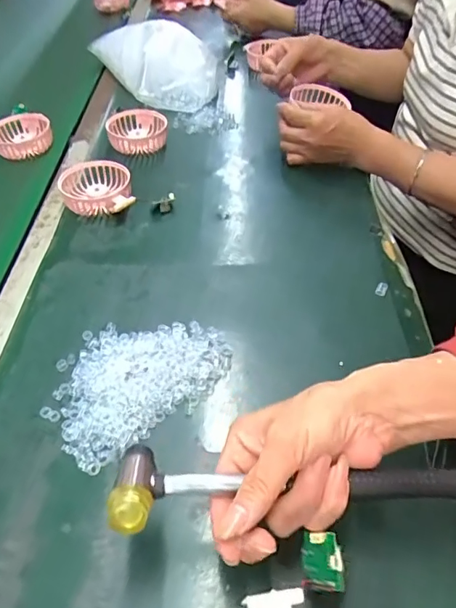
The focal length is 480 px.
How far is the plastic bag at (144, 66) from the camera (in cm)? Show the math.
Endpoints: (92, 54), (213, 54)
Physical span ≈ 21.3 cm
Span in pixels = 213 - 92 = 121 px
Distance from the camera = focal length × physical span / span in pixels = 480 × 21.3 / 121 = 84.5 cm
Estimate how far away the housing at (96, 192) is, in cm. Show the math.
Endpoints: (57, 188), (131, 188)
Physical span ≈ 9.4 cm
Span in pixels = 131 - 57 = 74 px
Distance from the camera = focal length × physical span / span in pixels = 480 × 9.4 / 74 = 61.0 cm
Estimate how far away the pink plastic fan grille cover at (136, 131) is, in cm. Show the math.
Endpoints: (105, 130), (167, 130)
Physical span ≈ 9.3 cm
Span in pixels = 167 - 105 = 62 px
Distance from the camera = focal length × physical span / span in pixels = 480 × 9.3 / 62 = 72.0 cm
